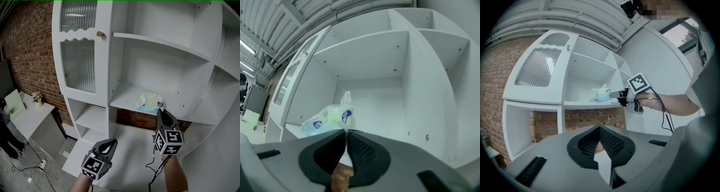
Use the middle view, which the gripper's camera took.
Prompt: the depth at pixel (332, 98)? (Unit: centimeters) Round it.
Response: 43 cm

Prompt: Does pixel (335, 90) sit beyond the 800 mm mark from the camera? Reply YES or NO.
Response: NO

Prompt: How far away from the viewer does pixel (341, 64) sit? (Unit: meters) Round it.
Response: 0.33 m

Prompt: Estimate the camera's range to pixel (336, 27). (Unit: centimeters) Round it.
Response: 38 cm

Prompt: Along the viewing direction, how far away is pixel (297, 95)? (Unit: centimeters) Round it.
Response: 22 cm

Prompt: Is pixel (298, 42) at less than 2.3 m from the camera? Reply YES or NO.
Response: YES

